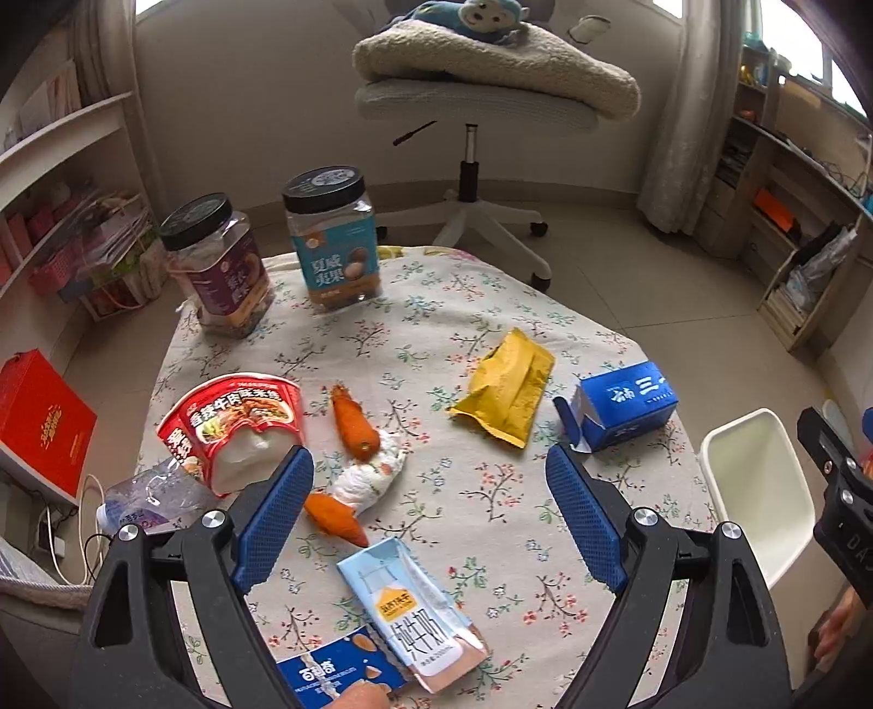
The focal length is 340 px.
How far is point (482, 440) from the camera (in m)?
0.301
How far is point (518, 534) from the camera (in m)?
0.243
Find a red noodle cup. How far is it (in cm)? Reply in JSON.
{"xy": [235, 426], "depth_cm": 21.4}
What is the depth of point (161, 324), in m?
0.799
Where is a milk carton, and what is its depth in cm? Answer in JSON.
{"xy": [415, 611], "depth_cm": 18.5}
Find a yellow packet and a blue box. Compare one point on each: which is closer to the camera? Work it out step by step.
Yellow packet: pixel (508, 396), depth ≈ 30.9 cm
Blue box: pixel (628, 404), depth ≈ 27.5 cm
Compare the depths: 27.5 < 30.9
Answer: blue box
